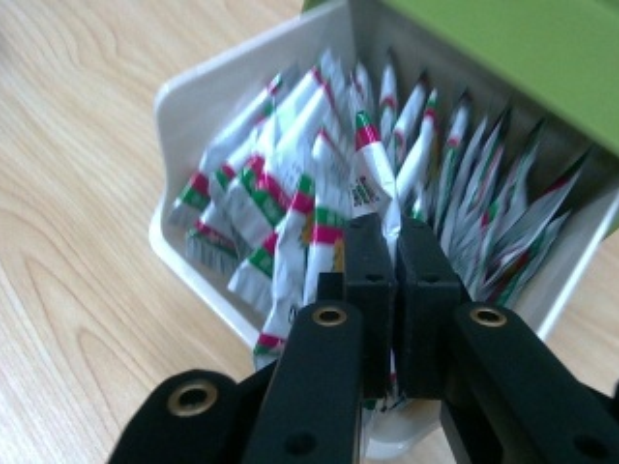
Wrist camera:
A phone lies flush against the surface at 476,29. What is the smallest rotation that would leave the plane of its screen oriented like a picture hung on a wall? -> 86 deg
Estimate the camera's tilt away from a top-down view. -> 34 deg
